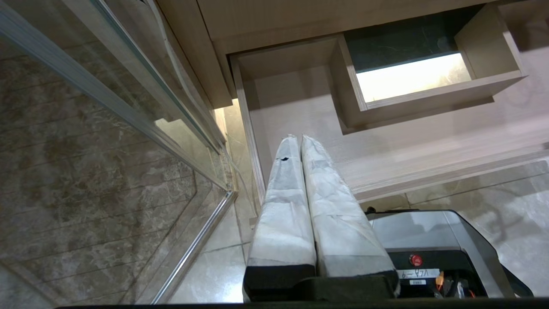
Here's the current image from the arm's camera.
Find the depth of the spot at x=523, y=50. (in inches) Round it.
31 in
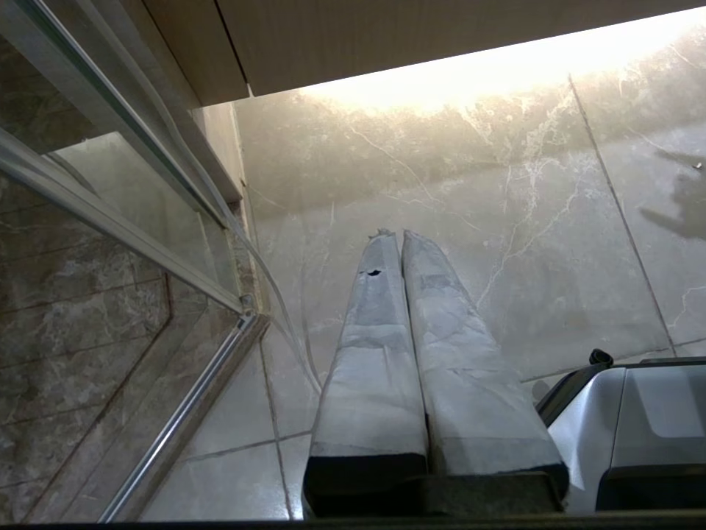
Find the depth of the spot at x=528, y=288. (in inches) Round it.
28 in
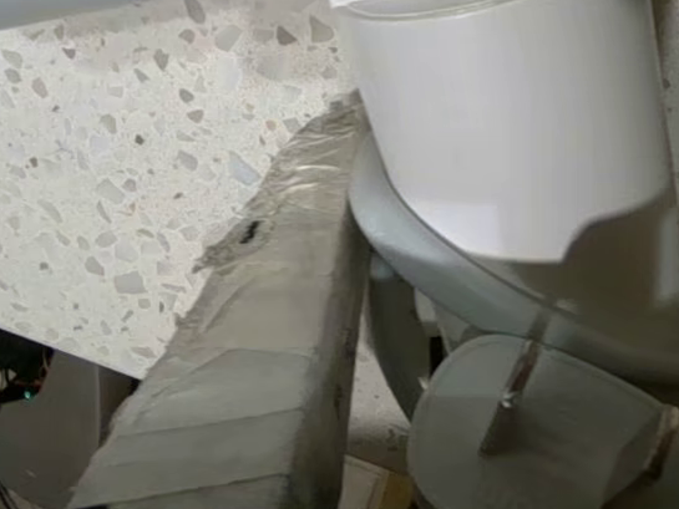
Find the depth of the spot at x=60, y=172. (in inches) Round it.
6 in
